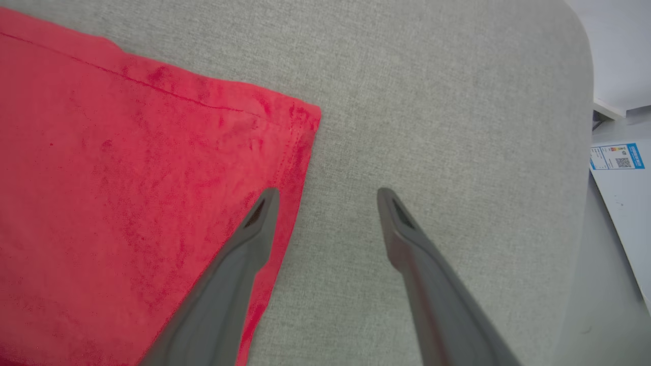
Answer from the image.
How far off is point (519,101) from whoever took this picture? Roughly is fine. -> The depth is 20 cm.
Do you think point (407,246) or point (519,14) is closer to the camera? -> Point (407,246), I think.
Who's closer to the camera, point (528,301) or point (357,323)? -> Point (357,323), it seems.
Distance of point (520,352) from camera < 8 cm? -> No
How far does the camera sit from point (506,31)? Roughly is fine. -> 20 cm from the camera.
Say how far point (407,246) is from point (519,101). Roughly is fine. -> My estimate is 20 cm.
